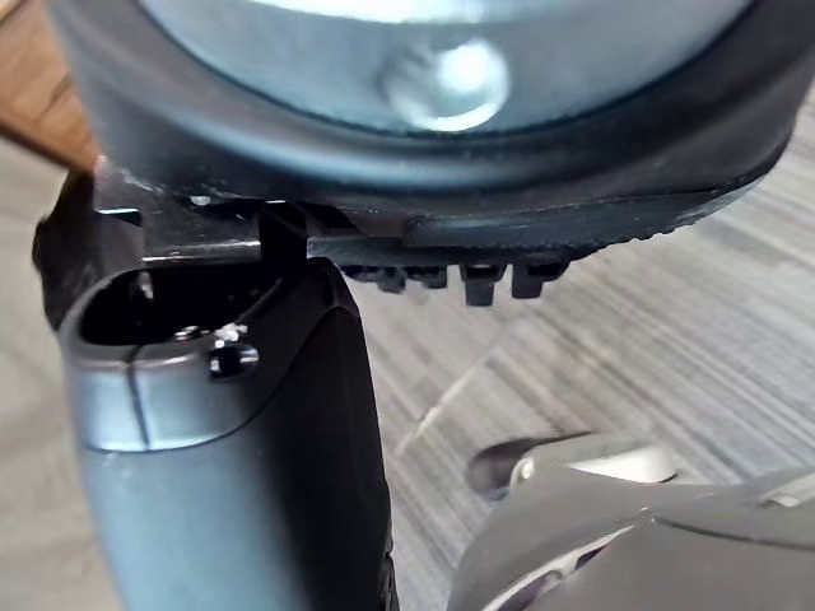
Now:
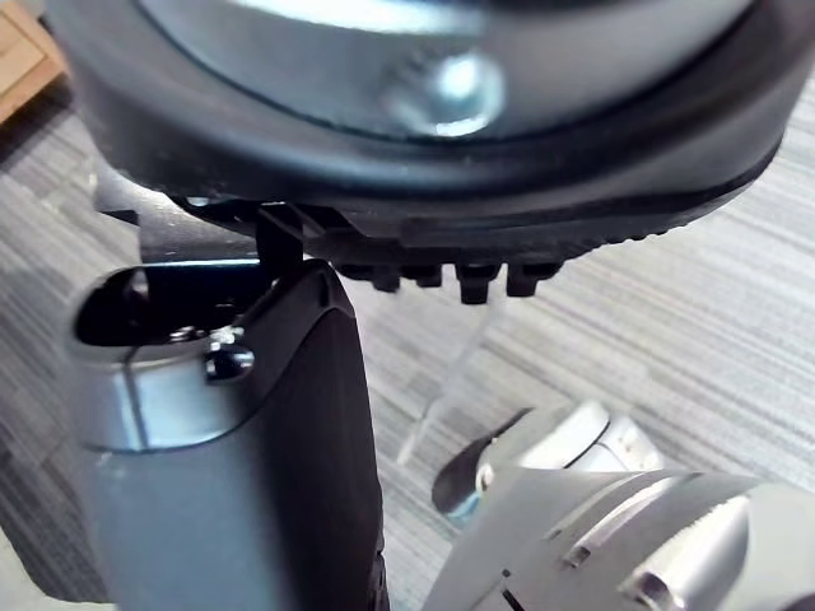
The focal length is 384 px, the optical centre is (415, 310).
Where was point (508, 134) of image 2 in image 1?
moved
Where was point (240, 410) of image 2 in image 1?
on the gripper
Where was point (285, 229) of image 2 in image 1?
on the gripper
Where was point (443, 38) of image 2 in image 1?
moved
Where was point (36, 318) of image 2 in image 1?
hidden
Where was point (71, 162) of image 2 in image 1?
hidden
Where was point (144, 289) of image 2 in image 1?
on the gripper
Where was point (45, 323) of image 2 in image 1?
hidden
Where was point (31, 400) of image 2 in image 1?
hidden
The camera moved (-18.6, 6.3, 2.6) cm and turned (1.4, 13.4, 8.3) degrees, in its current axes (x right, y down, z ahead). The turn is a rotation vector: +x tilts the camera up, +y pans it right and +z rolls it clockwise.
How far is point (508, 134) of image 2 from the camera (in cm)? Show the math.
Same point in image 1: it moved, so can't triangulate
Depth by eye: about 5.0 cm
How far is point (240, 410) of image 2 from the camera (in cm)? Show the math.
Same point in image 1: it moves with the camera, so can't triangulate
Depth by eye: about 4.7 cm
